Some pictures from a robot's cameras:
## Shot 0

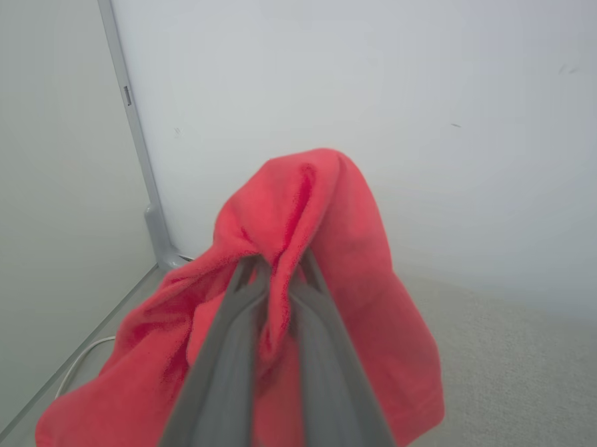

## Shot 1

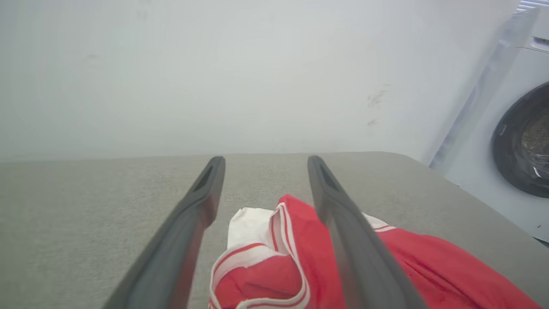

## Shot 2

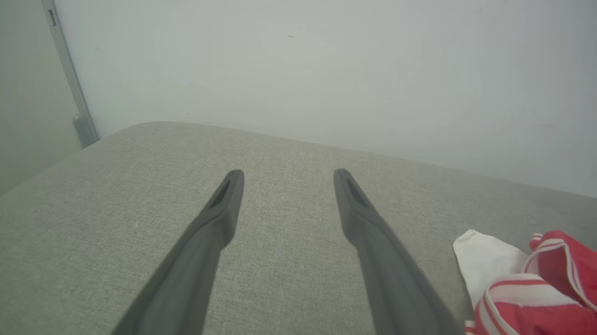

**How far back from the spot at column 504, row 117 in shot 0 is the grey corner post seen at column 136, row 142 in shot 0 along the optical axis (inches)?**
8.6

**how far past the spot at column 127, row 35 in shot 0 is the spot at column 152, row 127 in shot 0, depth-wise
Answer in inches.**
4.1

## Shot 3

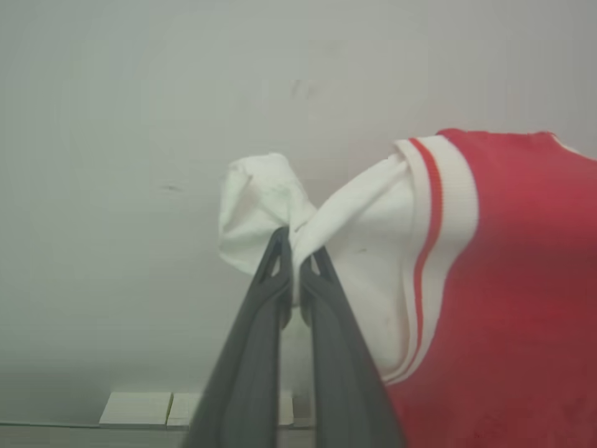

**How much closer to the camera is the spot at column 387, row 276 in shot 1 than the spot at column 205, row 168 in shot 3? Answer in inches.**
8.2

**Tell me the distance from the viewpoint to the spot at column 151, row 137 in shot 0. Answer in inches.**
28.6

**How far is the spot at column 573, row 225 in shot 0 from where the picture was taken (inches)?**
18.9

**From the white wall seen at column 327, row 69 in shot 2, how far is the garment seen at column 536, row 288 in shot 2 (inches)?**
19.2

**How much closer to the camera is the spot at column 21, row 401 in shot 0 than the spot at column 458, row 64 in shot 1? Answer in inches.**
11.6

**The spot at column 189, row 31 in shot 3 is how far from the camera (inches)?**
8.2

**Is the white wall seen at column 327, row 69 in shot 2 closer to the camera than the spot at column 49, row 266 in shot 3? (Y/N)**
N

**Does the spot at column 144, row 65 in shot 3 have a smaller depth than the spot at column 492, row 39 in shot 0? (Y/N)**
Y

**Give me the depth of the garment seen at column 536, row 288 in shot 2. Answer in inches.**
5.9

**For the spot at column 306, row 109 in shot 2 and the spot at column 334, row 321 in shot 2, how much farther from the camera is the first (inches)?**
16.1

